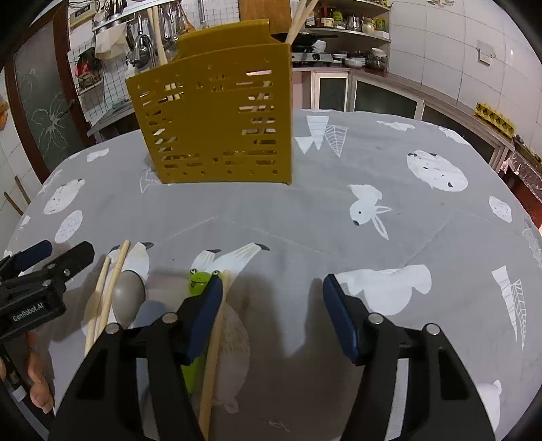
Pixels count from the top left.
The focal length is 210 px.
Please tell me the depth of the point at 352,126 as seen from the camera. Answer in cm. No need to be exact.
28 centimeters, roughly.
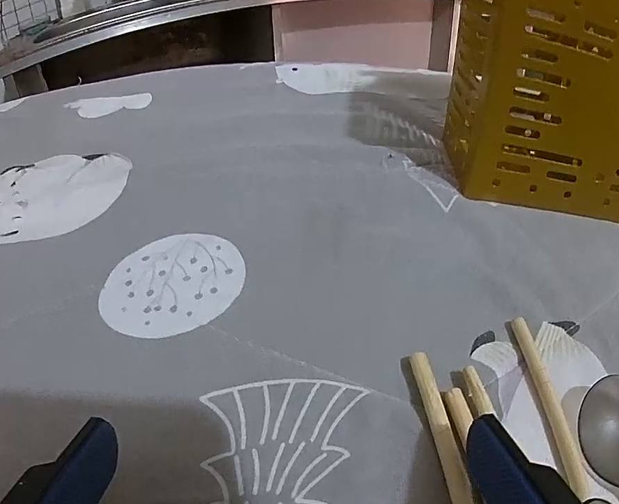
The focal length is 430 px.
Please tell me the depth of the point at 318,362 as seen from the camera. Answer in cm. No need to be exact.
14 centimeters, roughly.
